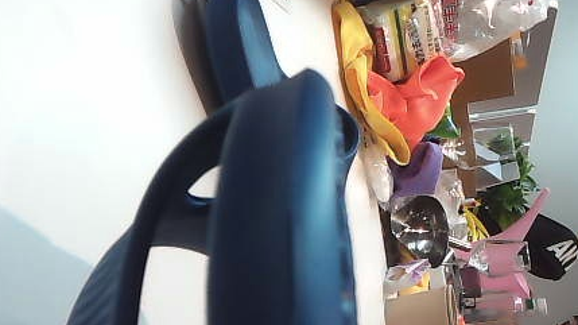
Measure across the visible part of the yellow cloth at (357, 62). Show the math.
True size ≈ 22.8 cm
Opposite edges: (337, 3), (391, 157)
Size in the image = √((391 − 337)² + (157 − 3)²) = 163 px
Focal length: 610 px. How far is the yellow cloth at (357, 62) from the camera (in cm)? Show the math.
Depth = focal length × true size / size in the image = 610 × 22.8 / 163 = 85.3 cm
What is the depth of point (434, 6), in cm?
89.5
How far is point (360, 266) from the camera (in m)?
0.794
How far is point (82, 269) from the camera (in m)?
0.298
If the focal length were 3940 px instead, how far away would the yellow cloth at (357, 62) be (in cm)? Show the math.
Depth = focal length × true size / size in the image = 3940 × 22.8 / 163 = 551.1 cm
